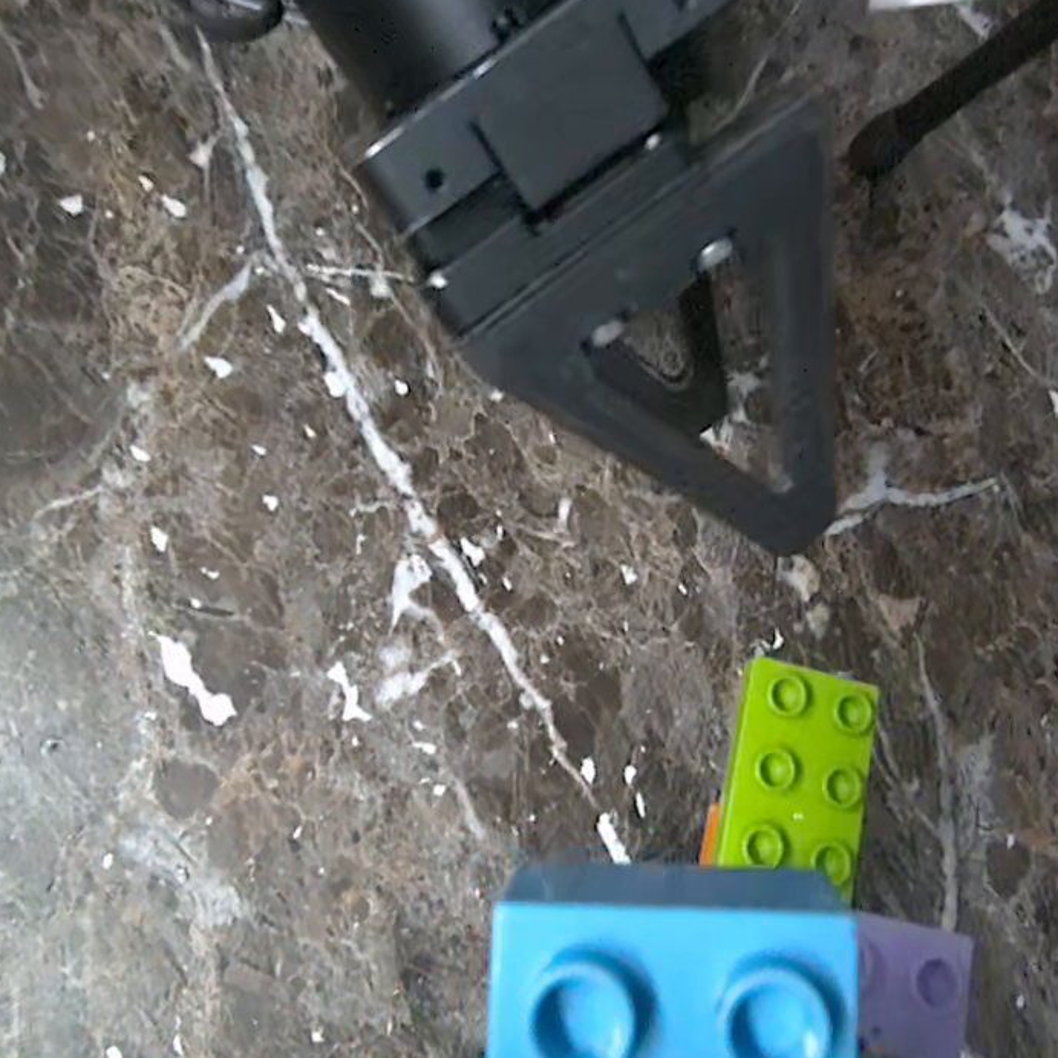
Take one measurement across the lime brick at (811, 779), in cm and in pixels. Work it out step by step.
Actual size ≈ 3.1 cm
Edges: (729, 762), (865, 791)
Size in the image = √((865 − 729)² + (791 − 762)²) = 139 px
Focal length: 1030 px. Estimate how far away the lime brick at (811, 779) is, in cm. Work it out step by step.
Depth = focal length × actual size ÷ size in the image = 1030 × 3.1 ÷ 139 = 23.0 cm
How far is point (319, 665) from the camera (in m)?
0.32
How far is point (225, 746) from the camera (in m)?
0.31
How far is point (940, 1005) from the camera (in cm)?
17.2
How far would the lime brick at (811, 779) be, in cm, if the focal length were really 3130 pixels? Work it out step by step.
Depth = focal length × actual size ÷ size in the image = 3130 × 3.1 ÷ 139 = 69.8 cm
